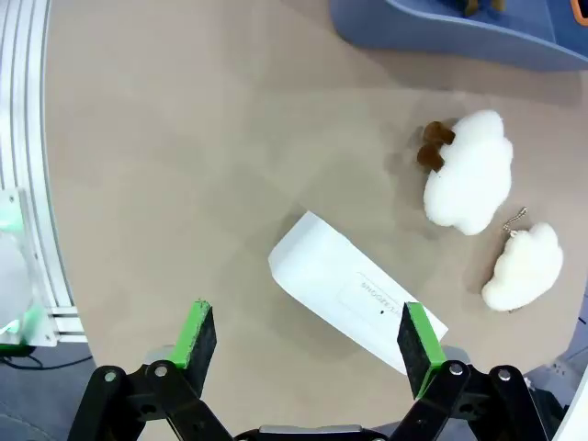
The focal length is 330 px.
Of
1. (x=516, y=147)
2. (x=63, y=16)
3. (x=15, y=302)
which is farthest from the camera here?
(x=15, y=302)

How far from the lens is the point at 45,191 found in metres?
0.356

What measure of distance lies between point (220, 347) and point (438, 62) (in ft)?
1.040

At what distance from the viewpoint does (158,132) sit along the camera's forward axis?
9.33 inches

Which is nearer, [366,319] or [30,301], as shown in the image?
[366,319]

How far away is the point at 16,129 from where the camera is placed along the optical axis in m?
0.330

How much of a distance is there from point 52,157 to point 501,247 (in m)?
0.426

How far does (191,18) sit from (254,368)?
30.7 cm

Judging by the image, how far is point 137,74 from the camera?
0.225 metres

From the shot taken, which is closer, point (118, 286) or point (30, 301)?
point (118, 286)

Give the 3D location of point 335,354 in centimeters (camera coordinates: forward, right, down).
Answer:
(29.3, 3.8, 11.8)

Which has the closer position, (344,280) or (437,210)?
(344,280)

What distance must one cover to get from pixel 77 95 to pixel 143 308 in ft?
0.631

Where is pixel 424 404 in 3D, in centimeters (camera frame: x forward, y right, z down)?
(7.5, 3.4, 4.7)

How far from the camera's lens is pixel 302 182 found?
257 millimetres

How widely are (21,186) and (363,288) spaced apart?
461 mm

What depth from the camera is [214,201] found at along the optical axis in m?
0.253

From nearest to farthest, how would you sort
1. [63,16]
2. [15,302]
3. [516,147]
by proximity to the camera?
[63,16] → [516,147] → [15,302]

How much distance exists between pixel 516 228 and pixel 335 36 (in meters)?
0.252

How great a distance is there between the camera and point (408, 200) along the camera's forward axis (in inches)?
10.58

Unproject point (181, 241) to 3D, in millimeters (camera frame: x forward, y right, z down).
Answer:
(256, -91, 12)

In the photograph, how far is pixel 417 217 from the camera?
0.273m

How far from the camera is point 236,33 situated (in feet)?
0.747
